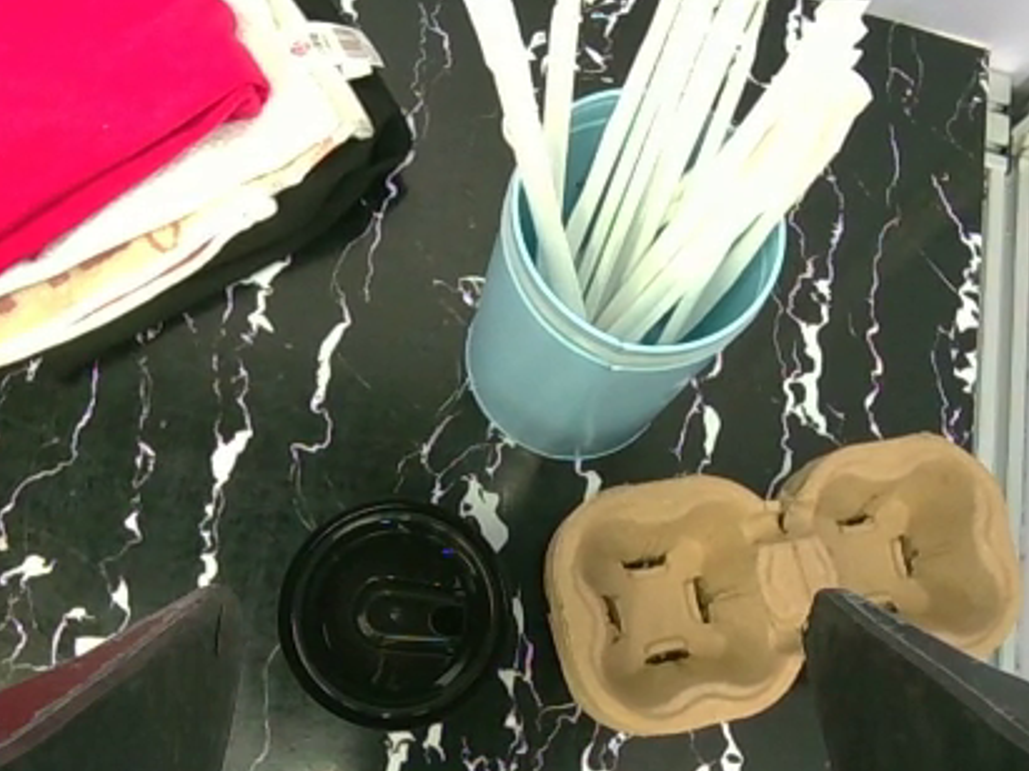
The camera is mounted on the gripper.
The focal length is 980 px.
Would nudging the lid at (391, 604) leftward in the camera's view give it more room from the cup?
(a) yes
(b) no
a
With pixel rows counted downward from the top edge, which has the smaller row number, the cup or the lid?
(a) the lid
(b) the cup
b
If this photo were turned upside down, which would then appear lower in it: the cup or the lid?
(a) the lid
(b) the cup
b
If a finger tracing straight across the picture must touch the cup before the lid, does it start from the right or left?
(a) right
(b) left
a
